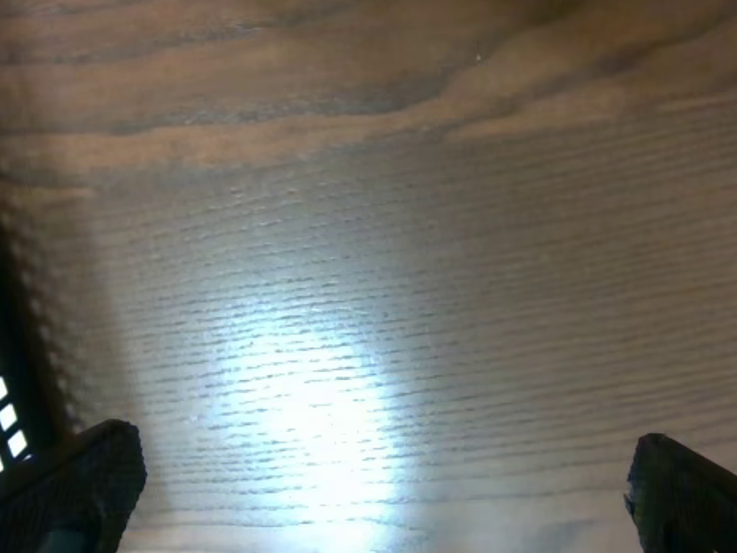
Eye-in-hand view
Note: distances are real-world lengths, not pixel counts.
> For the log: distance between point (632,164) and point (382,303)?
about 4.3 inches
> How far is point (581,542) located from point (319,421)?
about 5.5 inches
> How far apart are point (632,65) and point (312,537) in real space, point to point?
about 9.6 inches
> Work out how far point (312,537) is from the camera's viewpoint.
about 9.9 inches
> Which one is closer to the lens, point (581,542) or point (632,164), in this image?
point (632,164)
